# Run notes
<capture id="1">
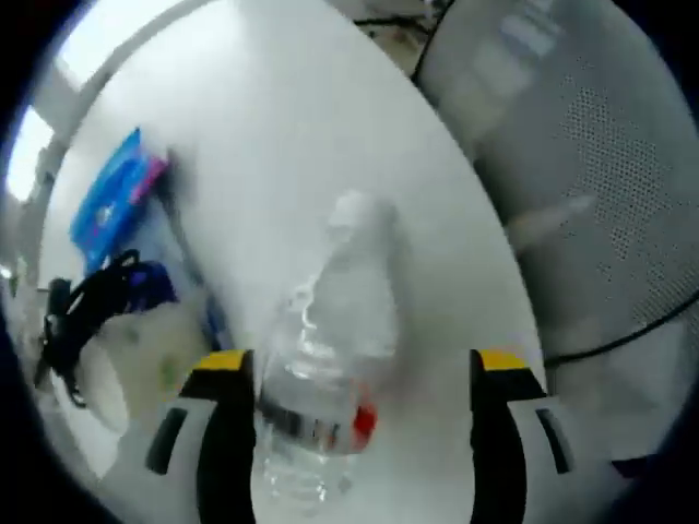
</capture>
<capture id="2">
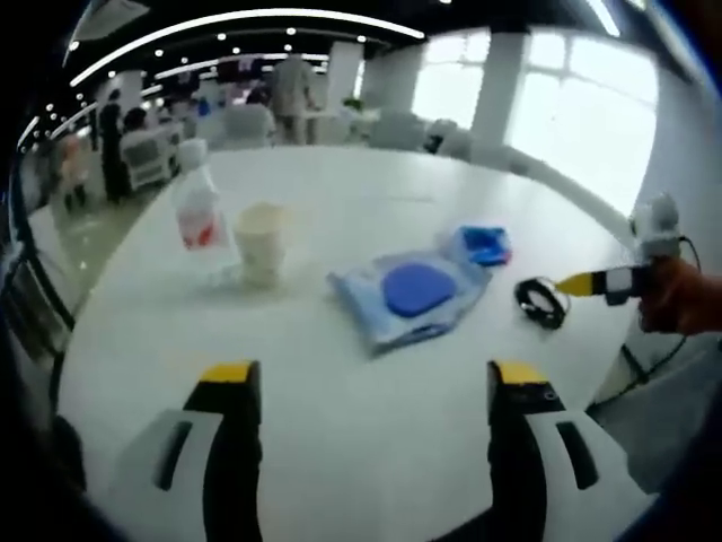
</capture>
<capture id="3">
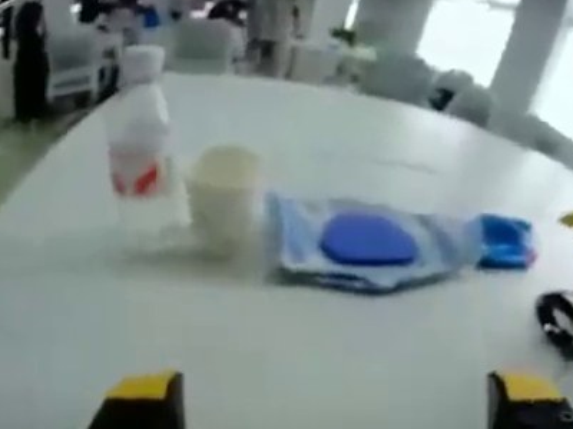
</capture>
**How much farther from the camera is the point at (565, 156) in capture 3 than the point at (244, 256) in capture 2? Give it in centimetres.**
139.2 cm

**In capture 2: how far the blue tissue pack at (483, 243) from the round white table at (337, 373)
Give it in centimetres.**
33.1 cm

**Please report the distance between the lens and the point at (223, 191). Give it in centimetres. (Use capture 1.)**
14.8 cm

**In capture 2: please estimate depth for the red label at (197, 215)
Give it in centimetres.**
19.6 cm

